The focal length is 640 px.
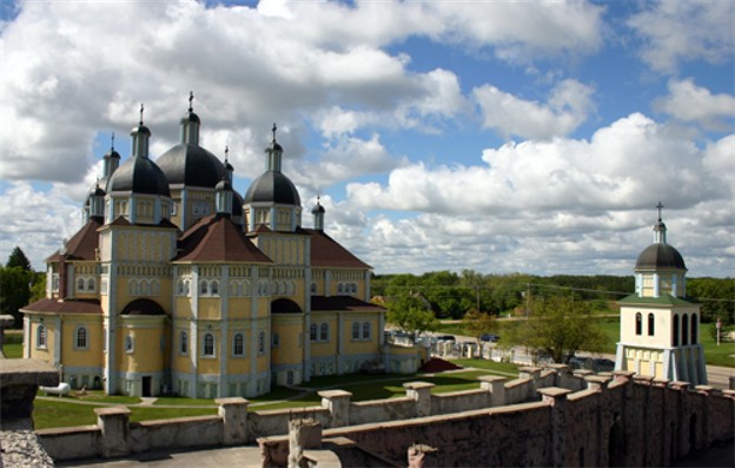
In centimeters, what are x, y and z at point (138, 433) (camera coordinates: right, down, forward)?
(-518, 450, 1445)

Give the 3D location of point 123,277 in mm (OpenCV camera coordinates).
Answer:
(-12907, 2302, 33750)

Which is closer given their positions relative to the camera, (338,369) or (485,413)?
(485,413)

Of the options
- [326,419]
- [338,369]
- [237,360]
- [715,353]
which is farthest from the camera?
[715,353]

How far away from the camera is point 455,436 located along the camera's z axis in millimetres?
17938

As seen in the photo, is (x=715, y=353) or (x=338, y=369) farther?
(x=715, y=353)

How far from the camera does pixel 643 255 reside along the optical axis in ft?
134

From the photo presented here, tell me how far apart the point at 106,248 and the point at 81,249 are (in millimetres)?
3590

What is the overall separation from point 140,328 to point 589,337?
29.5 m

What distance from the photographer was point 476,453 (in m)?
18.6

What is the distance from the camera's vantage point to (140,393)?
107 ft

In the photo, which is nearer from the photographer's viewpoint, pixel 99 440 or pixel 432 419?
pixel 99 440

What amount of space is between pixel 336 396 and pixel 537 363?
31750mm

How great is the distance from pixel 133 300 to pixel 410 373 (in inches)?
676

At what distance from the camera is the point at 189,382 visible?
3191 cm

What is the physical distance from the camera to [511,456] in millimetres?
19609

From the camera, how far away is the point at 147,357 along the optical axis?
32906 mm

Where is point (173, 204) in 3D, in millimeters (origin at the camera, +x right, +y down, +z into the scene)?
(-12326, -1873, 40656)

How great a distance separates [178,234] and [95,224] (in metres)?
5.18

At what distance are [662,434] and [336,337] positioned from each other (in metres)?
19.3

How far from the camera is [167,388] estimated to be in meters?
33.0

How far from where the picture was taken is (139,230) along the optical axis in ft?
112

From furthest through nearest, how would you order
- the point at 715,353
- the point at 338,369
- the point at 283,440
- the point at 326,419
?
1. the point at 715,353
2. the point at 338,369
3. the point at 326,419
4. the point at 283,440
